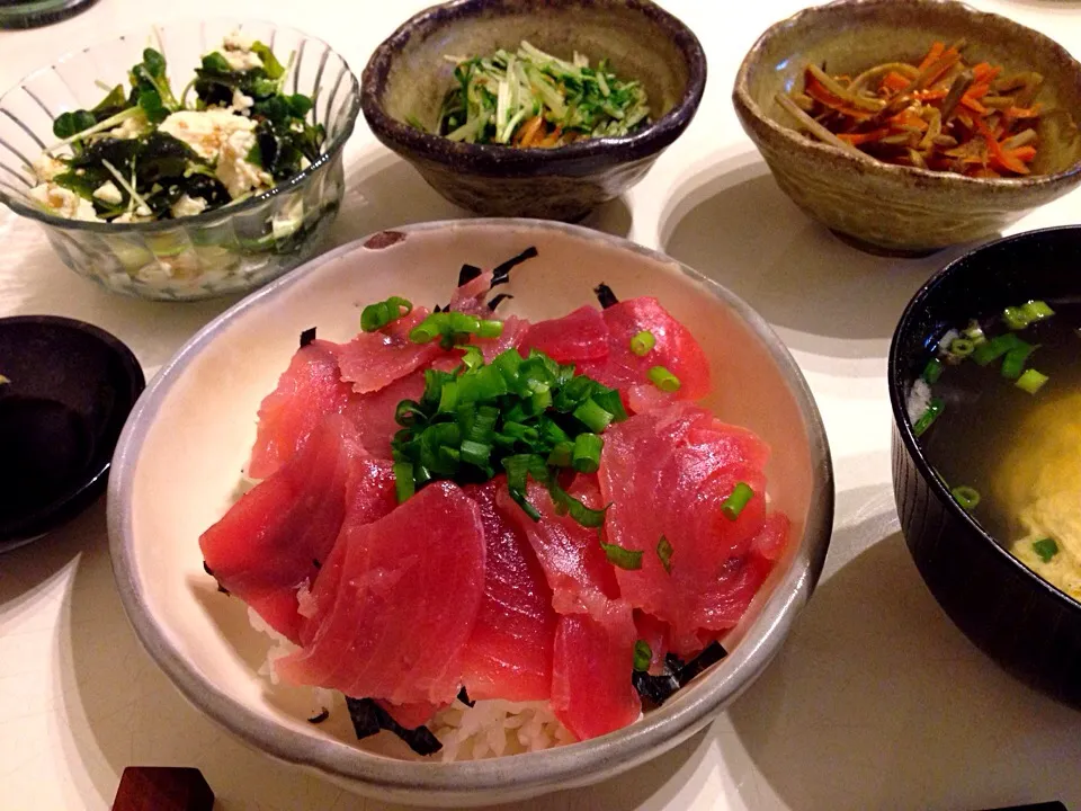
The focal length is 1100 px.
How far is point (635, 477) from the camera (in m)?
0.253
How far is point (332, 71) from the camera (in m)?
0.378
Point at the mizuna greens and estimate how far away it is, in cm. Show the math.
Location: (538, 99)
Endpoints: (446, 99), (646, 101)
Span in the image = sqrt((646 - 446)^2 + (101 - 99)^2) = 200 px
Physical span ≈ 6.8 cm
Distance = focal length * physical span / span in the image = 1100 * 6.8 / 200 = 37.4 cm
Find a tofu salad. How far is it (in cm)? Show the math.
Location: (180, 140)
Endpoints: (29, 192), (311, 99)
Span in the image = sqrt((311 - 29)^2 + (192 - 99)^2) = 297 px
Physical span ≈ 9.3 cm
Distance = focal length * physical span / span in the image = 1100 * 9.3 / 297 = 34.4 cm
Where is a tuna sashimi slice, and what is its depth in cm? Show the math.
Location: (689, 516)
Endpoints: (664, 408), (712, 638)
Span in the image = sqrt((712 - 664)^2 + (638 - 408)^2) = 235 px
Physical span ≈ 5.4 cm
Distance = focal length * physical span / span in the image = 1100 * 5.4 / 235 = 25.3 cm
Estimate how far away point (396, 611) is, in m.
0.238
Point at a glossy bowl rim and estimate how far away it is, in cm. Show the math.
Location: (519, 765)
Endpoints: (119, 590), (818, 573)
Span in the image = sqrt((818 - 119)^2 + (590 - 573)^2) = 699 px
Physical span ≈ 14.3 cm
Distance = focal length * physical span / span in the image = 1100 * 14.3 / 699 = 22.5 cm
